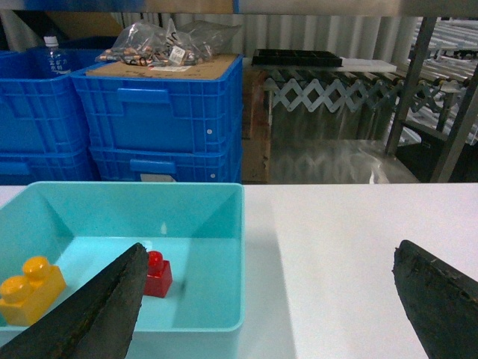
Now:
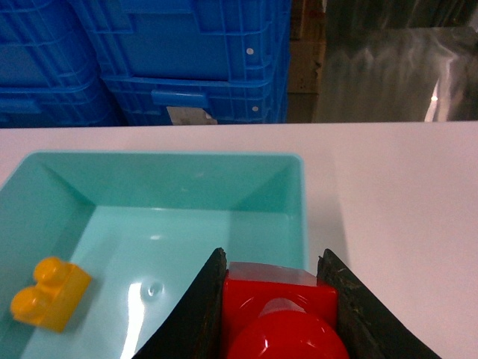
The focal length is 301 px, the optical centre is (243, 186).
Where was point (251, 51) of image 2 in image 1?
[210, 132]
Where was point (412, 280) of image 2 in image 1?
[329, 280]
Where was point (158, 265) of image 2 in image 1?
hidden
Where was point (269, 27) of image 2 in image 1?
[223, 117]
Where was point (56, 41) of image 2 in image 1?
[61, 118]
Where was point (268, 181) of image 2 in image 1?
[219, 208]
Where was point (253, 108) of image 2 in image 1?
[211, 175]
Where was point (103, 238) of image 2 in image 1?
[79, 258]
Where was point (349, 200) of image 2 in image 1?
[282, 231]
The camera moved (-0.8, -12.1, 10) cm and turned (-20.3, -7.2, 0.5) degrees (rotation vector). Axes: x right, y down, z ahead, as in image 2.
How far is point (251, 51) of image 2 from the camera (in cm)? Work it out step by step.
Same point in image 1: (210, 132)
Lens distortion: small
With the camera's turn undone = (210, 132) rotated by (20.3, 7.2, -0.5) degrees = (245, 10)
Parallax in y = 10 − 51 = -41 px
Pixels from centre = 10 − 186 = -176 px
Depth = (focal length × move down − pixels from centre × move ahead) / parallax = (301 × (-12.1) − (-176) × 10) / (-41) = (-3642.1 − (-1760)) / (-41) = -1882.1 / (-41) = 45.9 cm
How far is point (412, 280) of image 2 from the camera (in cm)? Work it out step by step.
Same point in image 1: (329, 280)
Lens distortion: small
With the camera's turn undone = (329, 280) rotated by (20.3, 7.2, -0.5) degrees = (367, 171)
Parallax in y = 171 − 280 = -109 px
Pixels from centre = 171 − 186 = -15 px
Depth = (focal length × move down − pixels from centre × move ahead) / parallax = (301 × (-12.1) − (-15) × 10) / (-109) = (-3642.1 − (-150)) / (-109) = -3492.1 / (-109) = 32.0 cm
